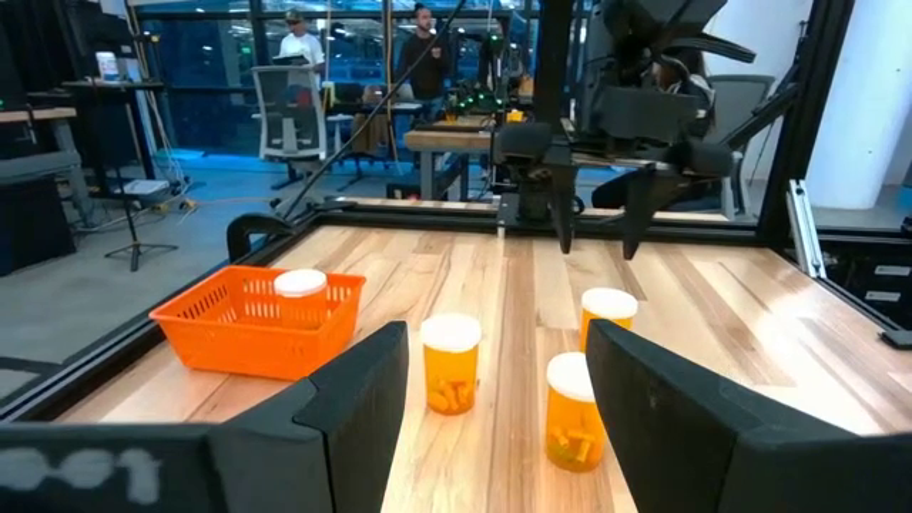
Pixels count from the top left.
To extend this photo's scene beyond the gripper, continuing away from the round white cap at [302, 282], should I add canvas on the right or left edge? Answer: Right
If this photo were printed as a transparency, would the orange basket at [223, 311] appear on the right or left when viewed face-down? Answer: Right
